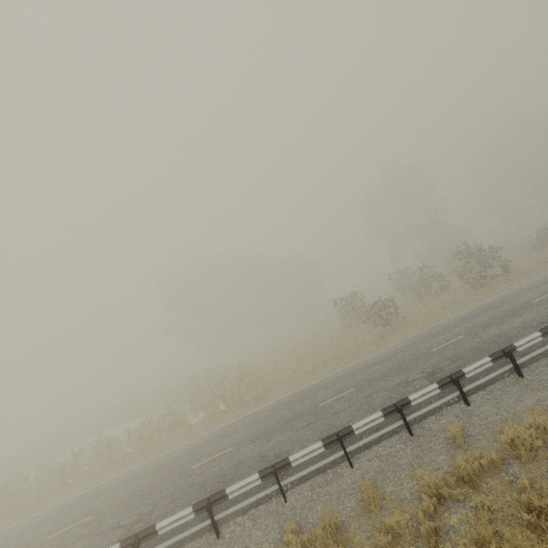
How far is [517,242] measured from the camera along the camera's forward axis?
34.4 metres

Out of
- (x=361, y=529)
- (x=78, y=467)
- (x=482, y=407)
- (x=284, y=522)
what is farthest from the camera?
(x=78, y=467)

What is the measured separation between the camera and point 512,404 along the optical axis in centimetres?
763

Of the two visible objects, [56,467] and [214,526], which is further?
[56,467]

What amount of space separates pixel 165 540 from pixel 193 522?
83 cm

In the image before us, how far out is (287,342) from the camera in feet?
111

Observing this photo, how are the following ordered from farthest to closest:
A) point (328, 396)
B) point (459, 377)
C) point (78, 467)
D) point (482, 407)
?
point (78, 467) > point (328, 396) > point (459, 377) > point (482, 407)

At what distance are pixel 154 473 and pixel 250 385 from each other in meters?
7.30

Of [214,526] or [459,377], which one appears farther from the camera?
[459,377]

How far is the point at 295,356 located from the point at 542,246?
25.6m

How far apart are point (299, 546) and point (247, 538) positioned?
205cm

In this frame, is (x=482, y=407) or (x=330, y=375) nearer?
(x=482, y=407)

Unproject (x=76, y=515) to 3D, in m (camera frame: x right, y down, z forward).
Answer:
(-8.27, 10.10, 11.48)

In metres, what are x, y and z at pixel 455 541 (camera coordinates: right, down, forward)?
(3.28, 4.84, 4.96)

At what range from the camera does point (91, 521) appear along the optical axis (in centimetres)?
1045

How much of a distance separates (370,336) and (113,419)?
27903 mm

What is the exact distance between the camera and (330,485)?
7508 millimetres

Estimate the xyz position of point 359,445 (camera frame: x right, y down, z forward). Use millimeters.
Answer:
(2616, 5272, 8414)

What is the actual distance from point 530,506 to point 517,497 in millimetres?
264

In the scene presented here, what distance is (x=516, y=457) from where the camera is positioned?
19.7ft
